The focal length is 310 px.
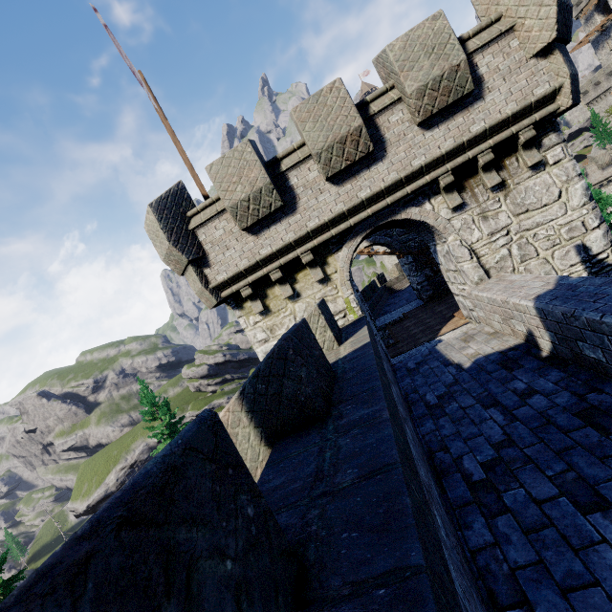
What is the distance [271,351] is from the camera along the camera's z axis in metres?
3.28

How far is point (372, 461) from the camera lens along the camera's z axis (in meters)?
2.17

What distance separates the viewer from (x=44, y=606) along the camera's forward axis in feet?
2.24

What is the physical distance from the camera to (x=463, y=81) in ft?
22.6

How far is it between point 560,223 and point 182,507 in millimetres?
9871

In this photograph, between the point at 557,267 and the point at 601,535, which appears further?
the point at 557,267

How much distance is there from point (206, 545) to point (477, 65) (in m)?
9.84

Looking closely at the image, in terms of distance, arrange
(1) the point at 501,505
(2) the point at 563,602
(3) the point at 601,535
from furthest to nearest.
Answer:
(1) the point at 501,505, (3) the point at 601,535, (2) the point at 563,602

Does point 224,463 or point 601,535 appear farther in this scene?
point 601,535

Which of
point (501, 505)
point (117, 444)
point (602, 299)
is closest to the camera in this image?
point (501, 505)

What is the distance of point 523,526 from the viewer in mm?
2953

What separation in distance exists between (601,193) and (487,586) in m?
29.9

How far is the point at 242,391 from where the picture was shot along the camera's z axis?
3354mm

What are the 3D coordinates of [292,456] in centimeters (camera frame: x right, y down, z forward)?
(-13, 139, 283)

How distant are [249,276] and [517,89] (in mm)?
7892

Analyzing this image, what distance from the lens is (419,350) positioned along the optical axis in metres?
10.1

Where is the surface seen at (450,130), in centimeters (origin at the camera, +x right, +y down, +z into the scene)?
(348, -422, 736)

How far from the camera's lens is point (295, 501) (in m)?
2.18

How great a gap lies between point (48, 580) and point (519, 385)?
19.5 ft

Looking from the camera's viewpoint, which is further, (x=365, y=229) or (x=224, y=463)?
(x=365, y=229)

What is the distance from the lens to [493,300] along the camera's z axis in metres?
6.59

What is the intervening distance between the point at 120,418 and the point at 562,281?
89.6m

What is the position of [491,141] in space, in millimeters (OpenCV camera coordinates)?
(4447, -3944, 7316)
